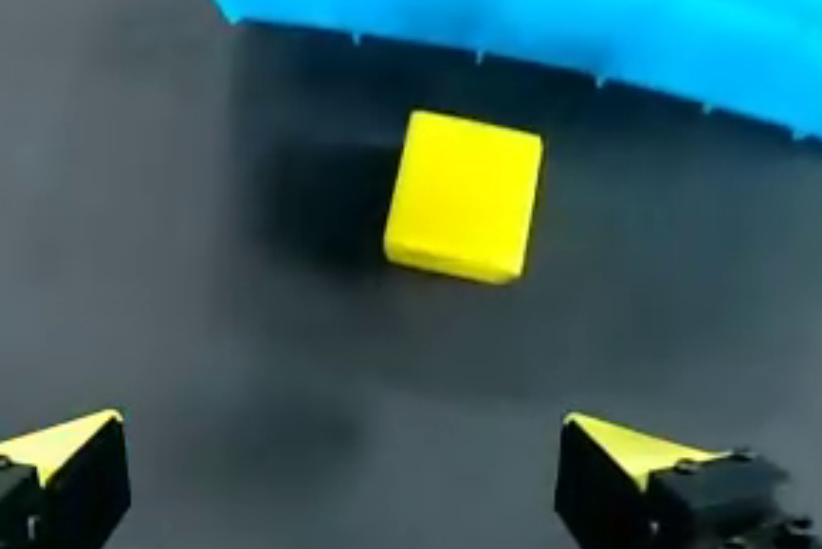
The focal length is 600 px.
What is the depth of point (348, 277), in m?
0.15
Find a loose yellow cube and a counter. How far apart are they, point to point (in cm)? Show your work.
Loose yellow cube: pixel (465, 197), depth: about 12.6 cm
Counter: pixel (115, 251), depth: about 16.3 cm
Offset across the image: about 9.2 cm
Depth offset = 16.3 - 12.6 = 3.7 cm
Straight-line distance = sqrt(offset across the image^2 + depth offset^2) = sqrt(9.2^2 + 3.7^2) = 9.9 cm
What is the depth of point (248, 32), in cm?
17.3
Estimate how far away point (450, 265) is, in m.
0.13
